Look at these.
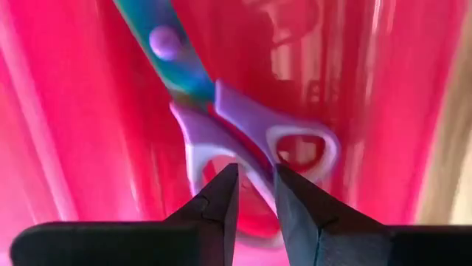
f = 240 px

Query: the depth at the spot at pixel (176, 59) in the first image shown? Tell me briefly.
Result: Approximately 4.1 inches.
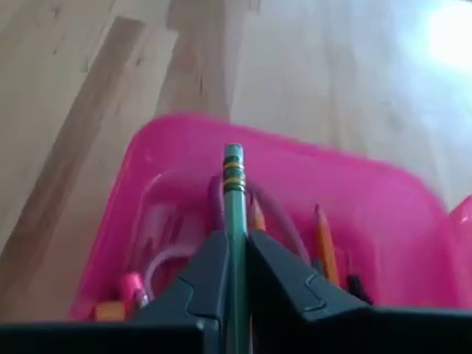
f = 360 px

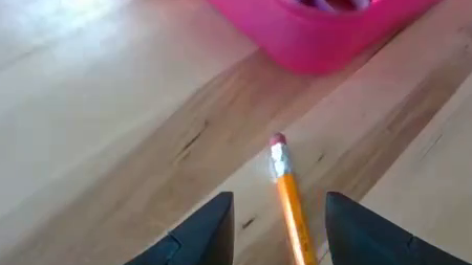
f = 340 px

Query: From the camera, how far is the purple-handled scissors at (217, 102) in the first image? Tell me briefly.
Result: About 4.4 inches from the camera.
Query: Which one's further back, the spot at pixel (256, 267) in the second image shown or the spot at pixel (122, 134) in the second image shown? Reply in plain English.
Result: Farther: the spot at pixel (122, 134) in the second image shown
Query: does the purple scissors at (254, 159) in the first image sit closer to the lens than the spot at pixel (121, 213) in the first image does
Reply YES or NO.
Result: YES
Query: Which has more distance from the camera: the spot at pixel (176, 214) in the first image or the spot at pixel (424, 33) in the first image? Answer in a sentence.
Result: The spot at pixel (424, 33) in the first image is the more distant one.
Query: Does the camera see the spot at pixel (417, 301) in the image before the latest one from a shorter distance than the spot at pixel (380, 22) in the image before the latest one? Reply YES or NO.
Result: YES
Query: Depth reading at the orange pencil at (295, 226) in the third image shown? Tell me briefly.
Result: Depth: 4.9 inches.
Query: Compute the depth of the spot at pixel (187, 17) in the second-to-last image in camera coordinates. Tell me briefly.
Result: Looks like 10.3 inches.
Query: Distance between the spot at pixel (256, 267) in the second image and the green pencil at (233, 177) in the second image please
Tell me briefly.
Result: 1.5 inches
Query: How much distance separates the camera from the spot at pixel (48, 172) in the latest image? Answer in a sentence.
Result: The spot at pixel (48, 172) in the latest image sits about 5.3 inches away.
